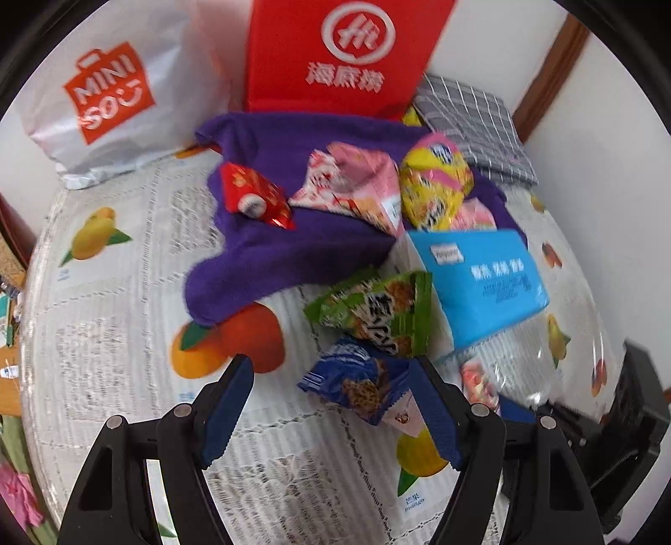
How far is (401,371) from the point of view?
0.145 m

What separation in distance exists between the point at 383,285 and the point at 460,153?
245mm

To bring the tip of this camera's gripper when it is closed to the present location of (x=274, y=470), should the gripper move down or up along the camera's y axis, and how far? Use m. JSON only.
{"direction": "down", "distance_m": 0.080}

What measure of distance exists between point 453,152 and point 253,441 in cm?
35.8

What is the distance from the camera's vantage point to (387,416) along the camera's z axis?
0.498ft

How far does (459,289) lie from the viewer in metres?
0.154

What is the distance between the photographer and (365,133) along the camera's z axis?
29.6cm

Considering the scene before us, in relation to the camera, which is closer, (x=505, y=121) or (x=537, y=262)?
(x=537, y=262)

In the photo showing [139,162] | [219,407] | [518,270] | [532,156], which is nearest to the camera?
[219,407]

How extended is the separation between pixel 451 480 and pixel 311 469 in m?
0.113

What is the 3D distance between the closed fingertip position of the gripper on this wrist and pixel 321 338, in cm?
5.2

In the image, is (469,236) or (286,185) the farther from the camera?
(286,185)

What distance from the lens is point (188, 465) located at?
0.048m

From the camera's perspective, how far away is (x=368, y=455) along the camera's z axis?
15.0 centimetres

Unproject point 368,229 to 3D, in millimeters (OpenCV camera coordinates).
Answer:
(32, -53, 216)

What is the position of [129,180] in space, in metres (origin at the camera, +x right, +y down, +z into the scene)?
(-0.227, -0.125, 0.203)

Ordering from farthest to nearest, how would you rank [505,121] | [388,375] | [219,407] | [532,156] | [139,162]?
1. [532,156]
2. [505,121]
3. [139,162]
4. [388,375]
5. [219,407]

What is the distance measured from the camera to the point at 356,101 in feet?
0.880

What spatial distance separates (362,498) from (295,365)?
107 mm

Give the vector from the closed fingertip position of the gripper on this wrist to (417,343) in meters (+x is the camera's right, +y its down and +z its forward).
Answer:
(0.055, -0.002, 0.022)

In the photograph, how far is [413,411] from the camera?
0.154 metres

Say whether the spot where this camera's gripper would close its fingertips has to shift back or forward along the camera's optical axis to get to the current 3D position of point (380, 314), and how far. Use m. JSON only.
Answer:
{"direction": "forward", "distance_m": 0.019}

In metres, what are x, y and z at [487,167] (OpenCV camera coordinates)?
(0.240, -0.190, 0.308)

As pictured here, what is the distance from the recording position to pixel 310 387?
147 millimetres

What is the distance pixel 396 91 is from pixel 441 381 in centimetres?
35.2

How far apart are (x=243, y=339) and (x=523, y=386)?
0.269m
